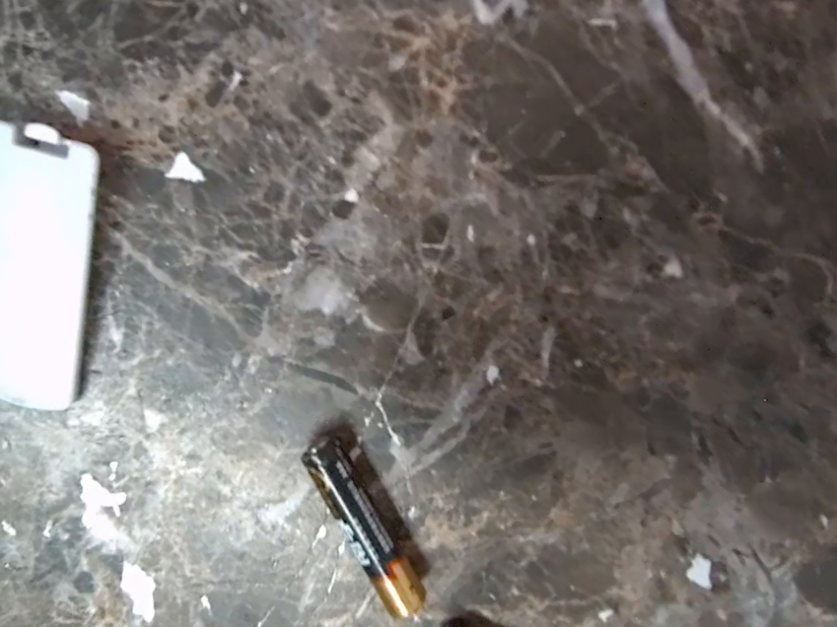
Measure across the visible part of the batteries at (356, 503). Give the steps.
True span ≈ 4.6 cm
Edge pixels: (319, 436), (418, 615)
Apparent span = √((418 − 319)² + (615 − 436)²) = 205 px
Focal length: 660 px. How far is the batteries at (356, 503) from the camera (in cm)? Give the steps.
Depth = focal length × true span / apparent span = 660 × 4.6 / 205 = 14.8 cm
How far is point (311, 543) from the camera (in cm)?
16.4
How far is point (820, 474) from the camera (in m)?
0.15
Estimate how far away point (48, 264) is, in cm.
15.1
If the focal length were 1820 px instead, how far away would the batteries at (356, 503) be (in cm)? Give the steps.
Depth = focal length × true span / apparent span = 1820 × 4.6 / 205 = 40.8 cm
